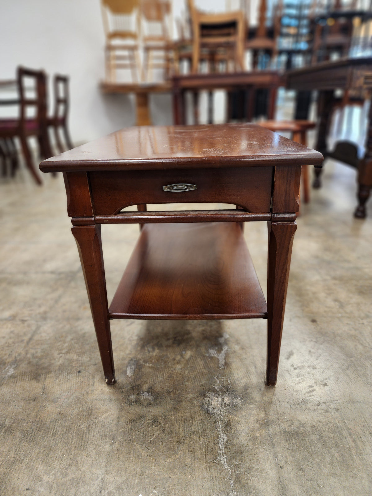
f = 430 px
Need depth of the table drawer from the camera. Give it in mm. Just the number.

790

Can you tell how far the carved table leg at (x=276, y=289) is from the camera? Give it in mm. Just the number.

865

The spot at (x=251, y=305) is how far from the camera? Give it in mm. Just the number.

911

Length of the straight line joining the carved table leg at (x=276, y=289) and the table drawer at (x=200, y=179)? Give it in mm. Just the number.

273

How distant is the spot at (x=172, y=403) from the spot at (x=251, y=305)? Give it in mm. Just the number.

266

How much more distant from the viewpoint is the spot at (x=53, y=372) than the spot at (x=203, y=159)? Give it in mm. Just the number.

263

